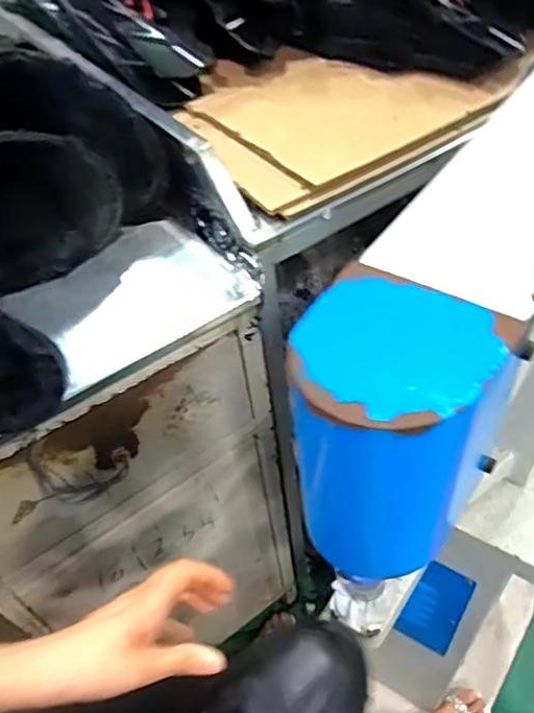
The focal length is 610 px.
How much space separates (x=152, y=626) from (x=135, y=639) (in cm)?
1.7

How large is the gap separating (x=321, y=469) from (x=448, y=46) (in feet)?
2.107

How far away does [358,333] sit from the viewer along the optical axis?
0.920 ft

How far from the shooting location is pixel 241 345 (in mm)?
629

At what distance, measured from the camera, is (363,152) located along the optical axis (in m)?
0.680

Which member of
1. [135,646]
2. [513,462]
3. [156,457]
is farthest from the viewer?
[156,457]

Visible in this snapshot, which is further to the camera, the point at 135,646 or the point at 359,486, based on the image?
the point at 135,646

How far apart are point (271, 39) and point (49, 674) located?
0.730 meters

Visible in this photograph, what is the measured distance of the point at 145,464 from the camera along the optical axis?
0.643 meters

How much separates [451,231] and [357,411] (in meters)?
0.143

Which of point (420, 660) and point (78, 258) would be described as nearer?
point (78, 258)

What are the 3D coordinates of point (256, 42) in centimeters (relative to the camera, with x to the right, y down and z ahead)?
(-0.7, -35.3, 80.1)

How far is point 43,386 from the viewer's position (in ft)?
1.588

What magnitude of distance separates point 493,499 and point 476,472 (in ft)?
0.721

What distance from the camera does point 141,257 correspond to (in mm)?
650

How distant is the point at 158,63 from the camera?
2.539 ft

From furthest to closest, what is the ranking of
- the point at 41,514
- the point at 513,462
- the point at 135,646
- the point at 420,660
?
the point at 420,660 → the point at 41,514 → the point at 513,462 → the point at 135,646

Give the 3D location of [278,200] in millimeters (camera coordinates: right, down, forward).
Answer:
(15, -145, 642)

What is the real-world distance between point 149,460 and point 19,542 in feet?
0.476

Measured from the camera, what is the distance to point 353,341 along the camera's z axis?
0.279 metres

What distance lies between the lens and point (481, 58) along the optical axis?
761 mm

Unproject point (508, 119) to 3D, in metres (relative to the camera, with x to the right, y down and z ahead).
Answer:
(0.149, -0.140, 0.393)
